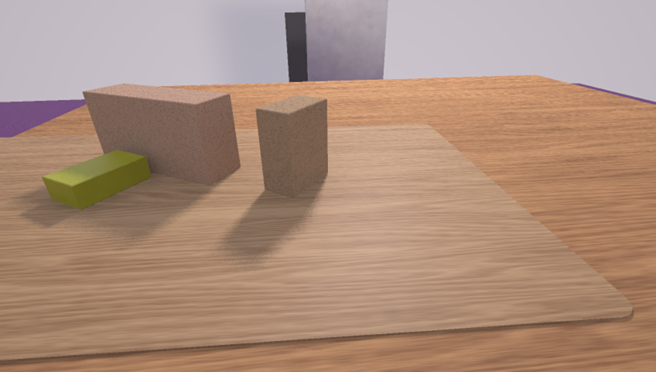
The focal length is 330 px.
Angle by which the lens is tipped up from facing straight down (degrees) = 62
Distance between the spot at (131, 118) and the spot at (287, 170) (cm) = 17.2
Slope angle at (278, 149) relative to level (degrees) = 90
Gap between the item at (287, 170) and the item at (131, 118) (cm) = 5.3
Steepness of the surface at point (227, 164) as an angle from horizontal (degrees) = 90
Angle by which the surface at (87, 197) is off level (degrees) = 90
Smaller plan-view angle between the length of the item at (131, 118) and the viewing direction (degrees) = 66
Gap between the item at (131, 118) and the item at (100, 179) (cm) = 0.7
